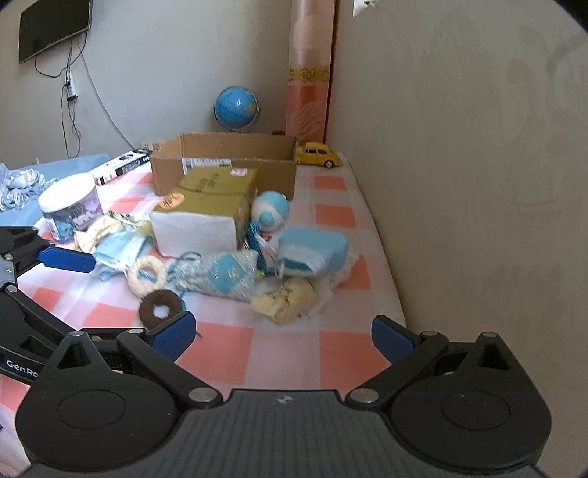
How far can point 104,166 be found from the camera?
488mm

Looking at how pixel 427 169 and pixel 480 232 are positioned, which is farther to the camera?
pixel 427 169

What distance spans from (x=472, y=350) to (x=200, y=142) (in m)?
0.523

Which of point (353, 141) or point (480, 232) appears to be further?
point (353, 141)

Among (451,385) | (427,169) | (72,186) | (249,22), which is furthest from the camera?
(249,22)

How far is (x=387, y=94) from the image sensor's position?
326 mm

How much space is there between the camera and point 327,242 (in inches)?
8.61

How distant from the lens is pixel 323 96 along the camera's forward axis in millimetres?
856

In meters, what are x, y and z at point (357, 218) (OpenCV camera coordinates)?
(0.103, -0.048, 0.376)

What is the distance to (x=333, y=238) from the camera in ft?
0.736

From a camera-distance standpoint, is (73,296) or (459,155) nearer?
(459,155)

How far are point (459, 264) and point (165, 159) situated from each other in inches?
15.38

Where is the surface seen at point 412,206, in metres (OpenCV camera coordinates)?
(0.135, -0.049, 0.266)

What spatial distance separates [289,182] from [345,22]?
62.5cm

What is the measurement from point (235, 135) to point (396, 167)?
0.299 m

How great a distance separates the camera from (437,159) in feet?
0.692

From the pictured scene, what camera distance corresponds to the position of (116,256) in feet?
0.806

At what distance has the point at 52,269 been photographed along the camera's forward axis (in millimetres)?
262

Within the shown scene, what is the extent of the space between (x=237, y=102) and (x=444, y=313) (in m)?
1.160

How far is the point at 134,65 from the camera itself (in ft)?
3.445

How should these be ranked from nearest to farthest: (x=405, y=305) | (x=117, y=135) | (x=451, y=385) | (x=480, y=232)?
(x=451, y=385)
(x=480, y=232)
(x=405, y=305)
(x=117, y=135)

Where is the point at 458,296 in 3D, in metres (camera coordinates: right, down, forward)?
(0.130, 0.033, 0.173)

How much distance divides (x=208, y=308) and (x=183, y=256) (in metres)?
0.079
